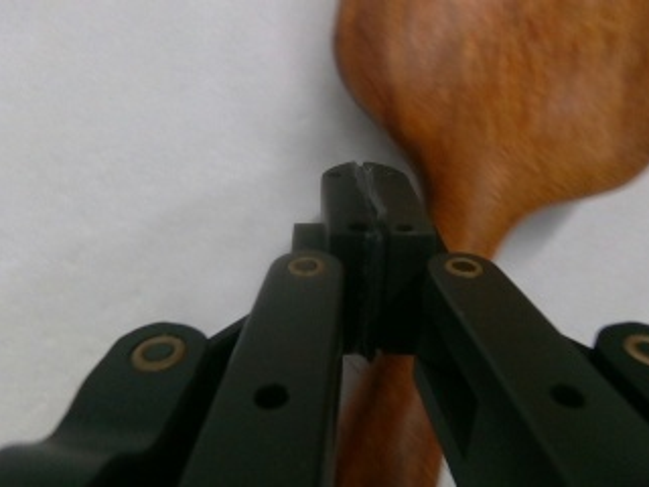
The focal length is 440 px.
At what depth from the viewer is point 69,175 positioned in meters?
0.11

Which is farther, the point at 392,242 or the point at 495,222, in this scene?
the point at 495,222

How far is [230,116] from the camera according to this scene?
11.4 cm

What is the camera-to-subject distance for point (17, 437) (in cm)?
10.0

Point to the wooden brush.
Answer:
(520, 112)

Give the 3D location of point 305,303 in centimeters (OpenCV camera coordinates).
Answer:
(-0.3, 1.0, 7.1)

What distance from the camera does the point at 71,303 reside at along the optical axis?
10.4cm

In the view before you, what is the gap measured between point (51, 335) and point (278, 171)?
0.07m

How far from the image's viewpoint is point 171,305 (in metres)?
0.11

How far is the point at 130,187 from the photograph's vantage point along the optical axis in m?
0.11

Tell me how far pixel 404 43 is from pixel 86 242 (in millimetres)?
89

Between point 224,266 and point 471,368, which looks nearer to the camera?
point 471,368

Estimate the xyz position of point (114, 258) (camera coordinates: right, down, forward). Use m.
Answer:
(-0.051, 0.004, 0.106)

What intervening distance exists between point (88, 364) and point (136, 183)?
45 mm

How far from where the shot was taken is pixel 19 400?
10.0cm

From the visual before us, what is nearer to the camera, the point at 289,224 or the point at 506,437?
the point at 506,437

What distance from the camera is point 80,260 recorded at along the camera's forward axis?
0.10 m

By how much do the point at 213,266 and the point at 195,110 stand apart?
0.04 metres
